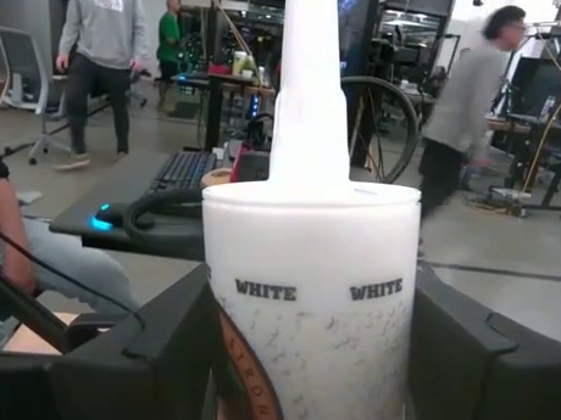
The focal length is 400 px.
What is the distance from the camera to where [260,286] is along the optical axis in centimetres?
7.5

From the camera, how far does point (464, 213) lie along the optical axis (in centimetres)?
403.9

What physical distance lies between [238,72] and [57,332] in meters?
3.559

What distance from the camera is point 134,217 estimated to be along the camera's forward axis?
2.805 ft

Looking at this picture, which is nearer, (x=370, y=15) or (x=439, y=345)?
(x=439, y=345)

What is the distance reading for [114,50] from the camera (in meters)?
2.921

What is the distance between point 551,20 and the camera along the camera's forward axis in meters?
4.764

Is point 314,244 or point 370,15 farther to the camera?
point 370,15

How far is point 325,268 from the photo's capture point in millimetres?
72

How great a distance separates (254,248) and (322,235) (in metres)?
0.013

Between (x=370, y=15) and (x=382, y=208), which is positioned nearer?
(x=382, y=208)

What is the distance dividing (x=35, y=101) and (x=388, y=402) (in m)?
4.350

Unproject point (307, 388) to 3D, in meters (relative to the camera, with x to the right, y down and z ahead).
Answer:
(0.005, 0.034, 0.076)

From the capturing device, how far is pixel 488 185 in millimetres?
4663

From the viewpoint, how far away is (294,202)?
0.072m

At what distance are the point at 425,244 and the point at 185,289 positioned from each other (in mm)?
3379

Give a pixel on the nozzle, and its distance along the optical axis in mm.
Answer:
[314, 89], 81 mm

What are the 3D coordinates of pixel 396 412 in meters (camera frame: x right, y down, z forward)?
(0.025, 0.043, 0.085)
